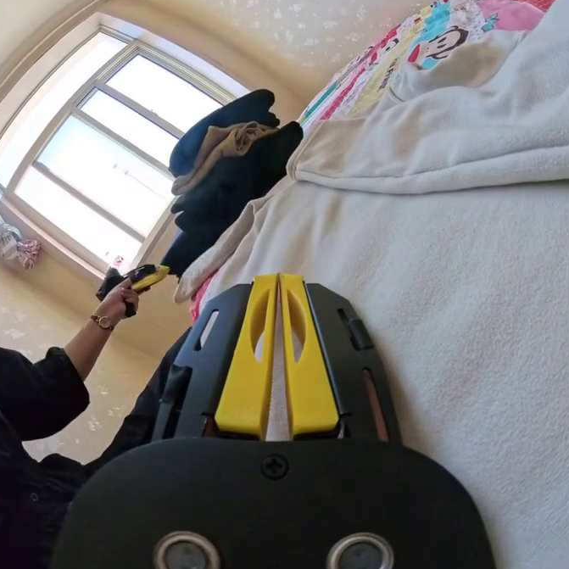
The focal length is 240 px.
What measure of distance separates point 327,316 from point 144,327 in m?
1.80

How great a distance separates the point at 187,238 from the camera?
2.157 ft

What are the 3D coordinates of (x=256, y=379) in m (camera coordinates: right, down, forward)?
(-0.009, 0.029, 0.070)

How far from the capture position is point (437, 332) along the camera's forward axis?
0.08 meters

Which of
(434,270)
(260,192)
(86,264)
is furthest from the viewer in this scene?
(86,264)

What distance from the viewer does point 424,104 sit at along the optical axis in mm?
147

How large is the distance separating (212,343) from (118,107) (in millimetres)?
2380

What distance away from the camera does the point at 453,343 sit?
0.07 m

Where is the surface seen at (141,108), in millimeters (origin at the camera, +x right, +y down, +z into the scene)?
(-1163, -1461, 1417)

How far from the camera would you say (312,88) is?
1.51 m

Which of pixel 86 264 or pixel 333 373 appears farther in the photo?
pixel 86 264

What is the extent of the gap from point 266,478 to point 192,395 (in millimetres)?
33

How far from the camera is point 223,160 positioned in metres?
0.51

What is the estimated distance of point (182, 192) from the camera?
1.930 feet

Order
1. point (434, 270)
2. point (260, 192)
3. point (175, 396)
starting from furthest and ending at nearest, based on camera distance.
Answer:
point (260, 192)
point (434, 270)
point (175, 396)

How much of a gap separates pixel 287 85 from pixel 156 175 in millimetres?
1312

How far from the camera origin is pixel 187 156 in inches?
20.49

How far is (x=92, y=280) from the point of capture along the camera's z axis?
1.34 metres

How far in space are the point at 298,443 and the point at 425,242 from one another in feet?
0.33

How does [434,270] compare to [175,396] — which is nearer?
[175,396]

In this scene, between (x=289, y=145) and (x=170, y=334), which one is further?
(x=170, y=334)

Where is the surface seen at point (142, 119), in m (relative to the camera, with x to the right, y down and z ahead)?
(-1.139, -1.355, 1.448)

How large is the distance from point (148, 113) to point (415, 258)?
225.4 centimetres
